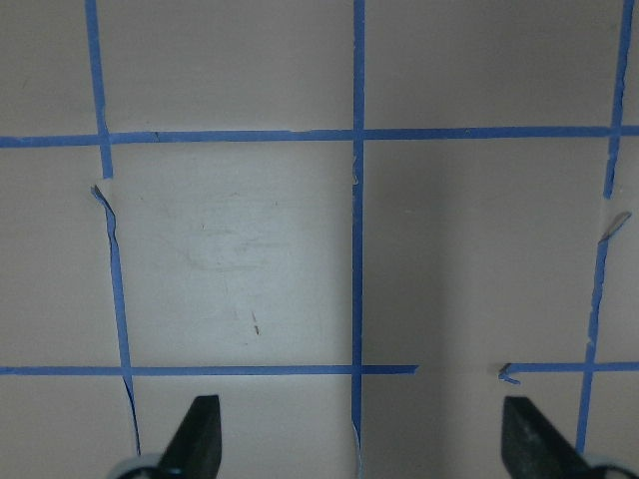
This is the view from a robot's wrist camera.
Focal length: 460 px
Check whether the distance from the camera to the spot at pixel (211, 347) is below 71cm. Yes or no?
Yes.
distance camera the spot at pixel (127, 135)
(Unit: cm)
44.0cm.
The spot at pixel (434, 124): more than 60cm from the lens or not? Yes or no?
No.
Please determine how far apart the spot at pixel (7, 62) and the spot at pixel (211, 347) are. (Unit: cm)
33.4cm.
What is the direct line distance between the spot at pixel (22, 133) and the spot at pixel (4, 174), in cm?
4.5cm.
